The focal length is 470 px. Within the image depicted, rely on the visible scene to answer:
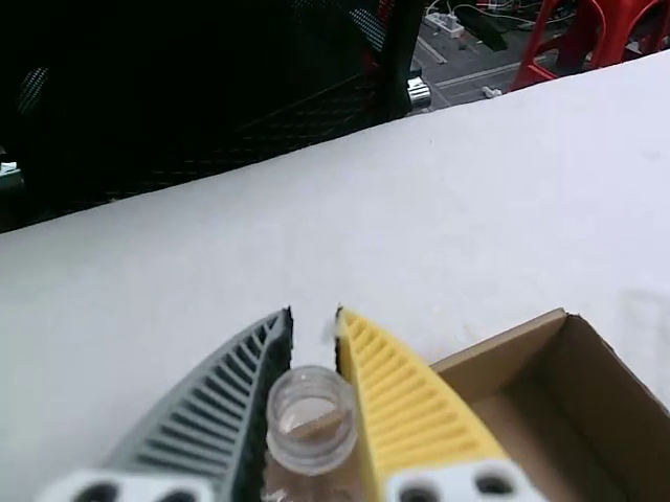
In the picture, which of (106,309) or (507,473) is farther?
(106,309)

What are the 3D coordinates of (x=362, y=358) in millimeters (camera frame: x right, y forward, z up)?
(7, 118, -25)

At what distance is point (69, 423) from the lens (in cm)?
24.2

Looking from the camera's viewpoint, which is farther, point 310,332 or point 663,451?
point 310,332

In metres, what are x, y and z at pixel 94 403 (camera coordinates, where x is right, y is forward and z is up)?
(-0.126, 0.247, -0.077)

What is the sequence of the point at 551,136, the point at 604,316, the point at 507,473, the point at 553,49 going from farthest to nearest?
1. the point at 553,49
2. the point at 551,136
3. the point at 604,316
4. the point at 507,473

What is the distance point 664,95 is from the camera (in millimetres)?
363

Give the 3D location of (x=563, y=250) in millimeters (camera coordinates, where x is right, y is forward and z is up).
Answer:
(131, 274, 3)

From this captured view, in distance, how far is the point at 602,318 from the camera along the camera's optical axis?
0.801ft

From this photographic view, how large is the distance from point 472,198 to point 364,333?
0.209 m

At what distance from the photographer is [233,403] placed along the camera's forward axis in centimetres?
9.8

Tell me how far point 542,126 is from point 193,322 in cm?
28.4

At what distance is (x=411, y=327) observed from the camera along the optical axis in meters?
0.253

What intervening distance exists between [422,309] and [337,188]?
0.114m

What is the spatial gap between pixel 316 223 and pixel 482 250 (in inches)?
4.14

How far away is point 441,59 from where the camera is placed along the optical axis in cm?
181.9

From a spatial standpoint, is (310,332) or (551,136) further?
(551,136)

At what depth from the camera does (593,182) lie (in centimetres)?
30.8

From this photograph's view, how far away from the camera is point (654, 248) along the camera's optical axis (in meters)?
0.268

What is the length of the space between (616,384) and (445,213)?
142mm

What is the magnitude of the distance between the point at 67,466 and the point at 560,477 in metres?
0.227

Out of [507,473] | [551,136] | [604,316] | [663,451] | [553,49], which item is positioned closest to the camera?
[507,473]

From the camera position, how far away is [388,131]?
14.53 inches
